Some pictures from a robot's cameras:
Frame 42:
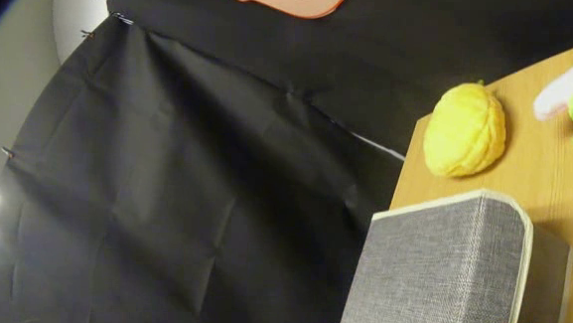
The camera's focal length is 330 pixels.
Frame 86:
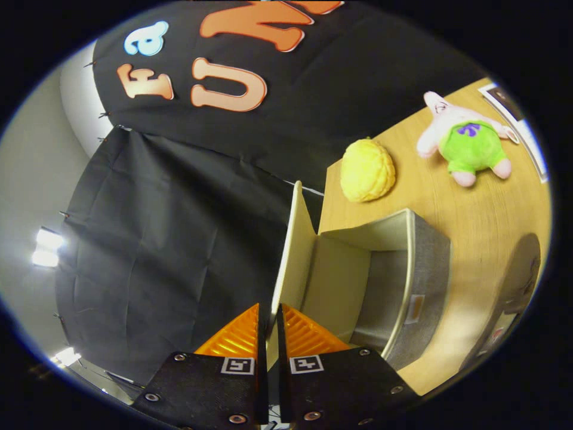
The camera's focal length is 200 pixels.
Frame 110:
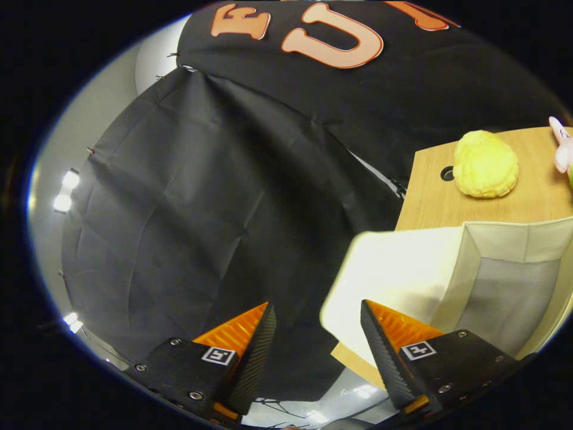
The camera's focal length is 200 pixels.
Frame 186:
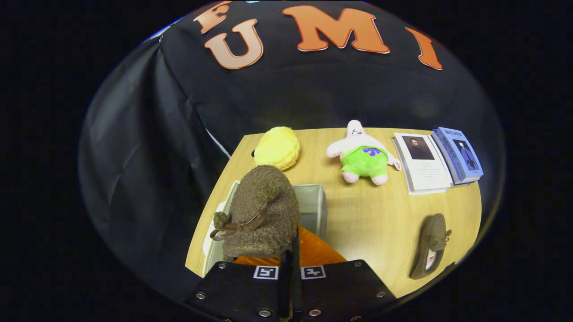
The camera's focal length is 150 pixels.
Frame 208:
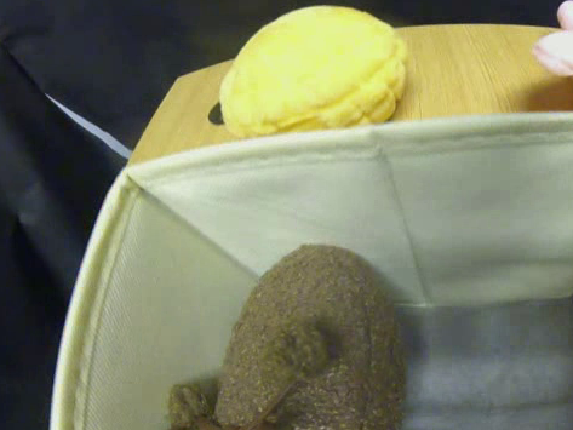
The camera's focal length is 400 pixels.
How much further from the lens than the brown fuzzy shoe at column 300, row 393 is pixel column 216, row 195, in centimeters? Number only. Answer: 2.8
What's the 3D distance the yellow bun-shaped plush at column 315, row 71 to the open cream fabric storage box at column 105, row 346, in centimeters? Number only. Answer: 22.9
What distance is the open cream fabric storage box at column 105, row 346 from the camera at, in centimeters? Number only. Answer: 10.9
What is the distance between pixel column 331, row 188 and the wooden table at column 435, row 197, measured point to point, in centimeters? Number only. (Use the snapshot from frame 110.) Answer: 43.3
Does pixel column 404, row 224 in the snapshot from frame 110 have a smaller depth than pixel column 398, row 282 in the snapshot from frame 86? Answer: no
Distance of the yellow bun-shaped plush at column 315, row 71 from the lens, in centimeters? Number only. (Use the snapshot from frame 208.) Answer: 25.9
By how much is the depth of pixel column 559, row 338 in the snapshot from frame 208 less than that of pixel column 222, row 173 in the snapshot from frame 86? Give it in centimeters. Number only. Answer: 73.2
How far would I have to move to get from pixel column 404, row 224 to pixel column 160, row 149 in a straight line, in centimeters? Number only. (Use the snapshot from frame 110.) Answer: 93.9
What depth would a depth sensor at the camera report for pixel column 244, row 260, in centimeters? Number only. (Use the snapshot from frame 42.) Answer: 92.6
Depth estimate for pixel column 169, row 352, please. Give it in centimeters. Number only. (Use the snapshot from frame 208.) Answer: 13.2
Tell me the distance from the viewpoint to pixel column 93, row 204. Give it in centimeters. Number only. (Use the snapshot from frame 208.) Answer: 72.4
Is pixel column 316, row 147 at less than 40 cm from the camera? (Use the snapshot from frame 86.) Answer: no
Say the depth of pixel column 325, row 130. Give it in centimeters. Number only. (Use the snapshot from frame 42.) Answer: 103.9
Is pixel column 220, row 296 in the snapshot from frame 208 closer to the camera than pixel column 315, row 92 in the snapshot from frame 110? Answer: yes
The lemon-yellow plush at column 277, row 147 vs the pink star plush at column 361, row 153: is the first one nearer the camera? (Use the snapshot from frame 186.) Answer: no
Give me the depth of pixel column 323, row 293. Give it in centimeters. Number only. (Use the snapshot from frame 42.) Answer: 92.0
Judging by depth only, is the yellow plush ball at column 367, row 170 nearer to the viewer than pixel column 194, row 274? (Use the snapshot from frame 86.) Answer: yes
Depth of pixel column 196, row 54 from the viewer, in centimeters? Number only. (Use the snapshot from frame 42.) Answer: 105.5
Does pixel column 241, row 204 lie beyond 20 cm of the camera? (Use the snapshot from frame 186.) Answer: no
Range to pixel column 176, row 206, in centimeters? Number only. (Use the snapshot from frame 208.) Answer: 14.4
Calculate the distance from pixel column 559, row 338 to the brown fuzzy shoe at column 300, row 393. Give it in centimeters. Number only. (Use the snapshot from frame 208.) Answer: 17.0
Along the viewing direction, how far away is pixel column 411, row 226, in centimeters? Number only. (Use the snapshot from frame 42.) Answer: 31.9
